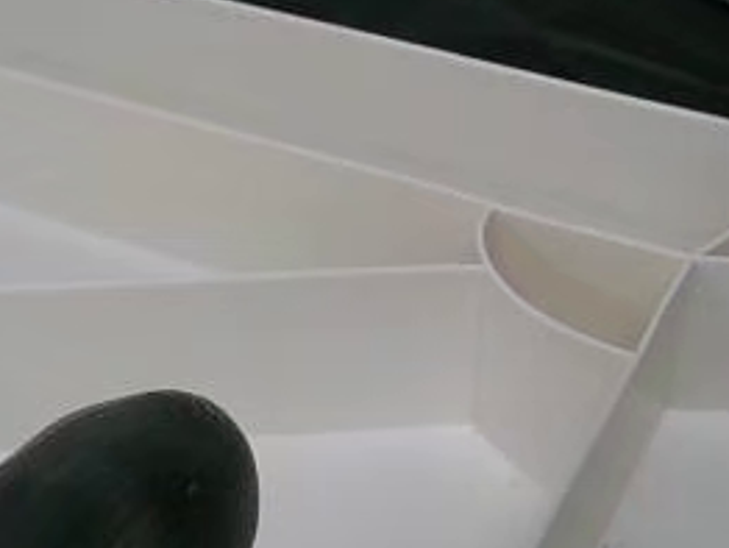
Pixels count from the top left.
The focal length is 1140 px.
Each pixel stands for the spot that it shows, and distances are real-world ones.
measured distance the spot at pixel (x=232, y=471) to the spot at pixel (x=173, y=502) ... 1.1 cm
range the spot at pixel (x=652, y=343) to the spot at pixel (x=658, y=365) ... 0.5 cm
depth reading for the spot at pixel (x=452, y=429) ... 19.8 cm
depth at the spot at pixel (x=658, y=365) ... 18.4 cm
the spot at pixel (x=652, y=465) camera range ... 18.4 cm
